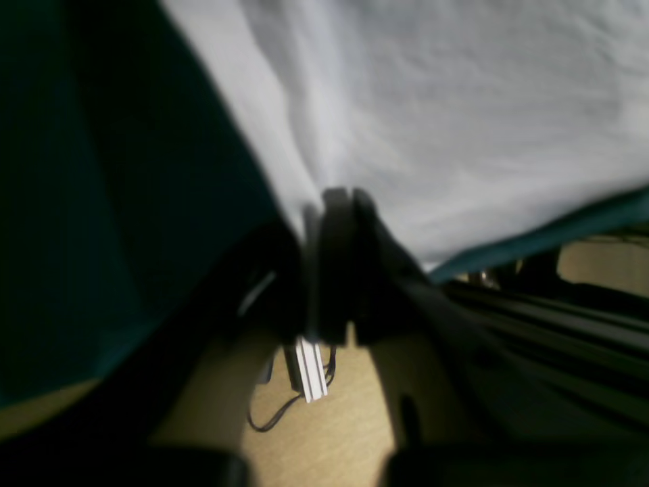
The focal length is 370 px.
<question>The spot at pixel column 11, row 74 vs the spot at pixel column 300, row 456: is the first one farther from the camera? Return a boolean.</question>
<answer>false</answer>
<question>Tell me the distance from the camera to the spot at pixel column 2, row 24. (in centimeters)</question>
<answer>9.8 centimetres</answer>
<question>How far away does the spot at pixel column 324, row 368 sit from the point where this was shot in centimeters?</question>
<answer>101.4 centimetres</answer>
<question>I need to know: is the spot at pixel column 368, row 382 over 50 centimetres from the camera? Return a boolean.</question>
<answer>true</answer>
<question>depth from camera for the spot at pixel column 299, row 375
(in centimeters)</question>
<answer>96.1 centimetres</answer>
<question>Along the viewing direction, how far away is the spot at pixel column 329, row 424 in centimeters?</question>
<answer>103.7 centimetres</answer>
